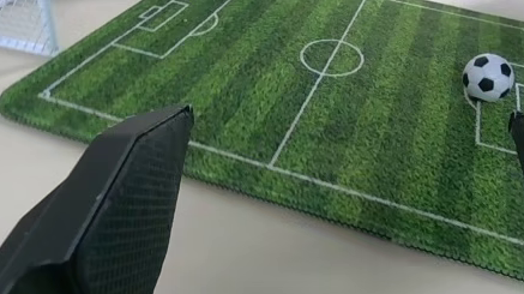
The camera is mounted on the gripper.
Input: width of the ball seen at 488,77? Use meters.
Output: 0.024 meters or so.
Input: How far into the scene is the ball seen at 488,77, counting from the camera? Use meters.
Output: It's 0.217 meters away.
